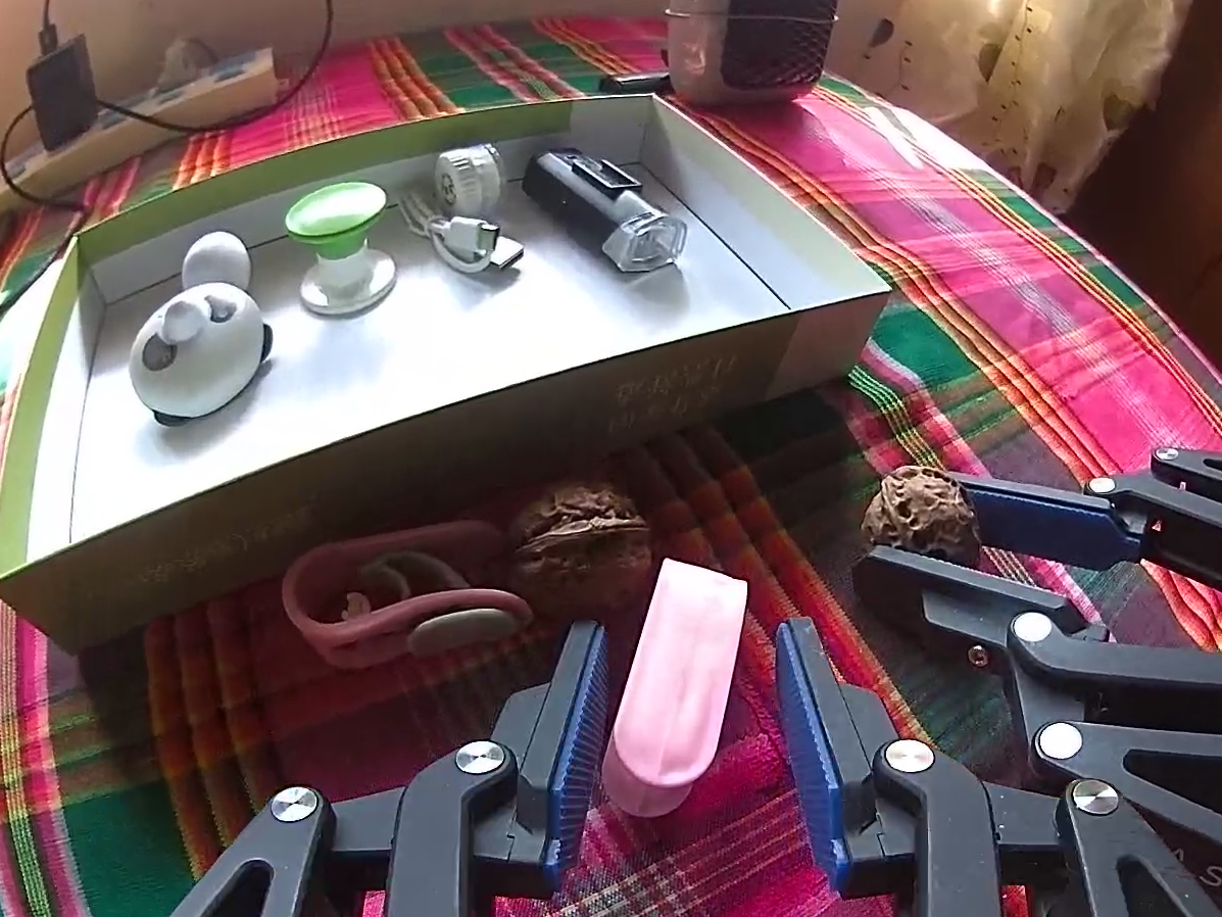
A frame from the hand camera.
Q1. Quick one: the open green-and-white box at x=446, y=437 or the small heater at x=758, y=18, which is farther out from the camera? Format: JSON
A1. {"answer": "small heater"}

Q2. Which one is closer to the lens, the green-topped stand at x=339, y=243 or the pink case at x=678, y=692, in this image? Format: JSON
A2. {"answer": "pink case"}

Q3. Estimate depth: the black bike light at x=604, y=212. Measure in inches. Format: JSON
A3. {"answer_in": 7.6}

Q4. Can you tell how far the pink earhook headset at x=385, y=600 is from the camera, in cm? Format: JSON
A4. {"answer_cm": 11.2}

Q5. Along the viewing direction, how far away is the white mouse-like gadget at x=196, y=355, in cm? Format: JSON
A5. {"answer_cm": 13.2}

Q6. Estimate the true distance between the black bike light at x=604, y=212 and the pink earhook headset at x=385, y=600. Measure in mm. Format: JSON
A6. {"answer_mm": 141}

